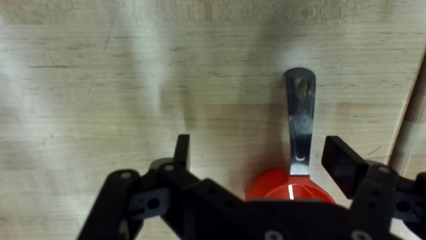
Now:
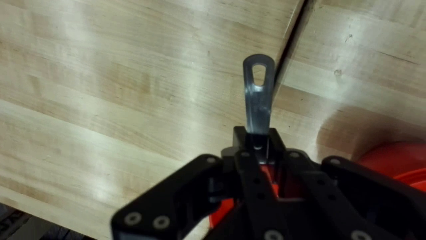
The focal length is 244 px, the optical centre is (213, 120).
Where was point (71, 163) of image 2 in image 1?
out of view
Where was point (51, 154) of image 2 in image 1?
out of view
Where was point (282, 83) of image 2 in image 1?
[408, 153]
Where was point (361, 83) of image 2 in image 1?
out of view
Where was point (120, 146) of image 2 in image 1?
out of view
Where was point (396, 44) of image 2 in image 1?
out of view
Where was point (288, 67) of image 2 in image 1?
[414, 133]
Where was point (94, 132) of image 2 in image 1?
out of view
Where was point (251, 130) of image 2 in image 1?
moved
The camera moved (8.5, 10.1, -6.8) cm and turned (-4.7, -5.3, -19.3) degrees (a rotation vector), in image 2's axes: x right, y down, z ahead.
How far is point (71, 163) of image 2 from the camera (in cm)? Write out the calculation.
In image 1: out of view, so can't triangulate
Depth by eye ≈ 36.0 cm
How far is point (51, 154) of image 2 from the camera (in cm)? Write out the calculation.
In image 1: out of view, so can't triangulate
Depth by eye ≈ 36.0 cm
